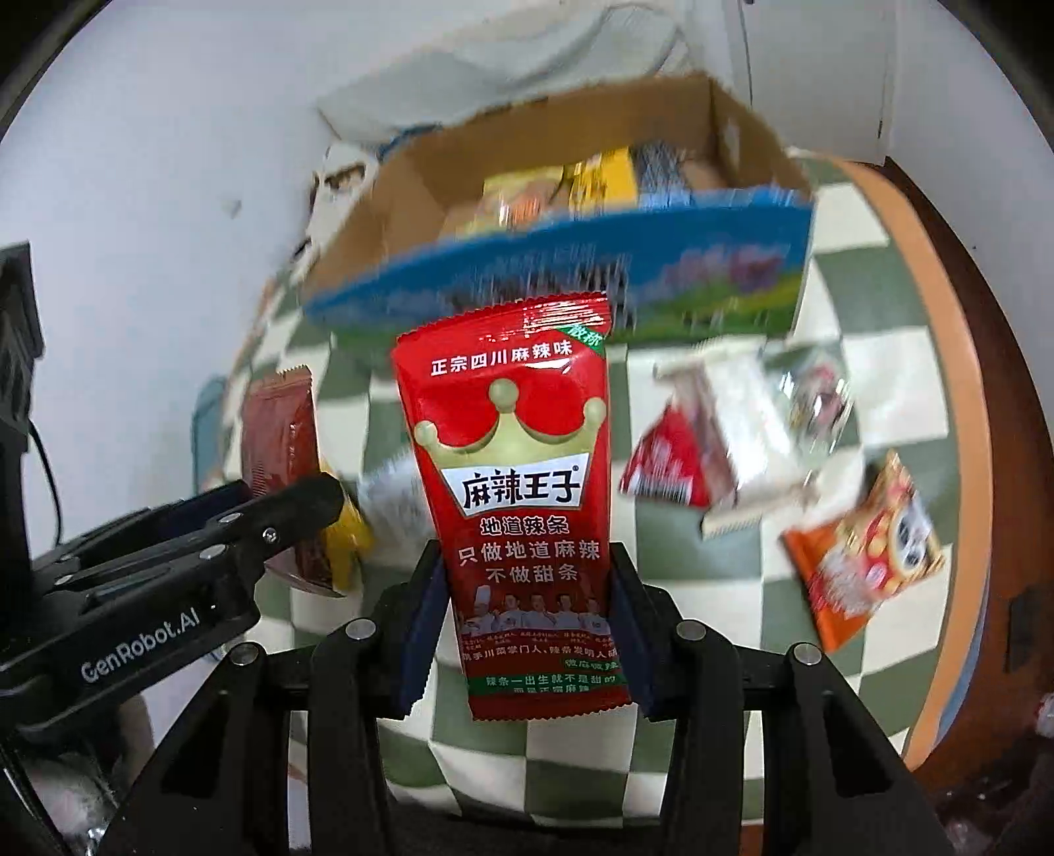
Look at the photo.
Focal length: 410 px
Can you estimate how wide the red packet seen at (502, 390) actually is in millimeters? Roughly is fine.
43 mm
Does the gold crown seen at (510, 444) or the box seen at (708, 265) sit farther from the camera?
The box
